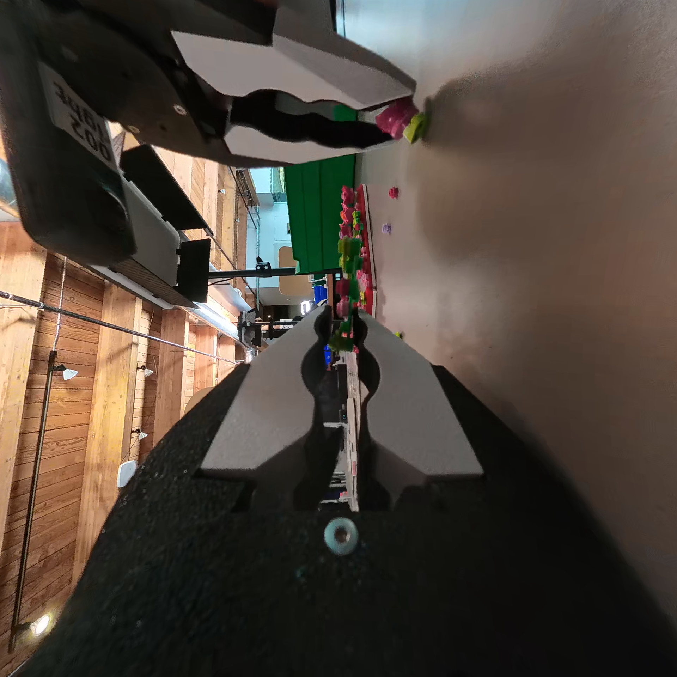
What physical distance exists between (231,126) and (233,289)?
17.023ft

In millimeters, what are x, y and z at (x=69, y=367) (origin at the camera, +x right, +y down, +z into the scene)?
(-2774, 304, 2934)

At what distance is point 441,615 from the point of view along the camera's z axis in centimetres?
4.1

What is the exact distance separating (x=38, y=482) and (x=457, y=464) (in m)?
3.941

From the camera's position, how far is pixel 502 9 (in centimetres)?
8.2

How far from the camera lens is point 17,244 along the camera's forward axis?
2.219 metres

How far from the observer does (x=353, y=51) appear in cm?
11.9

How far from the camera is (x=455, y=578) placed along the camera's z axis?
0.045 meters

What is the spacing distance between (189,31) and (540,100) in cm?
13.0

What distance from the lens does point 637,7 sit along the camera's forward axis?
0.048 metres

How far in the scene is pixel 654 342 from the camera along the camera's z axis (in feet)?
0.153

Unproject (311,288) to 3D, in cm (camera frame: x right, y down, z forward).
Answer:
(-19.7, -36.4, 207.0)

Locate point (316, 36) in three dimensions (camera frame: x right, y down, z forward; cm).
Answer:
(-0.9, -12.2, 11.4)

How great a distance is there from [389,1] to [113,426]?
161.56 inches

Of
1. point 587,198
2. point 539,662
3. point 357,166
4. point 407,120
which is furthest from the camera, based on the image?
point 357,166

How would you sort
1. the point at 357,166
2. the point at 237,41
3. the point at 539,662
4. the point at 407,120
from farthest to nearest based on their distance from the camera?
the point at 357,166, the point at 407,120, the point at 237,41, the point at 539,662

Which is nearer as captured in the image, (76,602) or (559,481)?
(76,602)

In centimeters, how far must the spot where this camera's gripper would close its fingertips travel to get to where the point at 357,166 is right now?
33.5

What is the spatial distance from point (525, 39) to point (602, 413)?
0.307 feet

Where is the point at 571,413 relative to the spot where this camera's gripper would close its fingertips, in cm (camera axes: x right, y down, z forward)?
(5.1, 3.2, -8.9)

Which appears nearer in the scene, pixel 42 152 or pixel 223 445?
pixel 223 445

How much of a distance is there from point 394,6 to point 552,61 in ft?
0.677

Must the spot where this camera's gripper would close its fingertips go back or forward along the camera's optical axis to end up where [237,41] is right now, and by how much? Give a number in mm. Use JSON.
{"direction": "back", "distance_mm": 41}

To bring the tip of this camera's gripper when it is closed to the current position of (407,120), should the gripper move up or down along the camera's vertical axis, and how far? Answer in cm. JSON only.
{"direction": "up", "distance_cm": 9.2}

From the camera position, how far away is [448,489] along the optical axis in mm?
61

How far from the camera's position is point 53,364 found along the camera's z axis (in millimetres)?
2681

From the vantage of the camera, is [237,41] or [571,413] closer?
[571,413]
